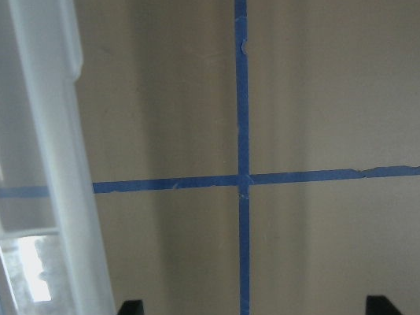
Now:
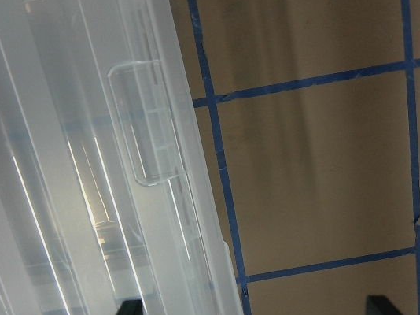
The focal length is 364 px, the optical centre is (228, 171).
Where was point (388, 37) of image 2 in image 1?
[218, 143]
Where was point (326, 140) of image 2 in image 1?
[132, 259]
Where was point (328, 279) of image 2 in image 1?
out of view
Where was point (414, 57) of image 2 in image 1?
[251, 173]
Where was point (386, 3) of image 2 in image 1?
[217, 101]
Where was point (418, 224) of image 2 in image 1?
out of view
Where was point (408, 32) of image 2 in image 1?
[244, 141]
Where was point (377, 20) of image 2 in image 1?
[204, 120]
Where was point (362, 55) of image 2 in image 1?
[181, 162]
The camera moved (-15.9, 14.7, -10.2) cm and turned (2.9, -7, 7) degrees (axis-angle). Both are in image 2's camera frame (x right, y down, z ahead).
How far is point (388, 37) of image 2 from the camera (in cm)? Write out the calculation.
In image 1: (218, 143)
Lens distortion: small
Without the rotation = (218, 143) rotated by (-2.9, 7, -7) degrees = (260, 160)
Shift in x = 260 - 388 = -128 px
Pixels from centre = 260 - 228 = 32 px
Depth = (focal length * move right - pixels from centre * move ahead) / shift = (364 * (-15.9) - 32 * (-10.2)) / (-128) = (-5787.6 - (-326.4)) / (-128) = -5461.2 / (-128) = 42.7 cm
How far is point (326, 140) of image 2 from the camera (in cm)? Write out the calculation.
In image 1: (132, 259)
Lens distortion: small
Without the rotation = (132, 259) rotated by (-2.9, 7, -7) degrees = (190, 285)
Shift in y = 285 - 140 = 145 px
Pixels from centre = 285 - 171 = 114 px
Depth = (focal length * move down - pixels from centre * move ahead) / shift = (364 * 14.7 - 114 * (-10.2)) / 145 = (5350.8 - (-1162.8)) / 145 = 6513.6 / 145 = 44.9 cm
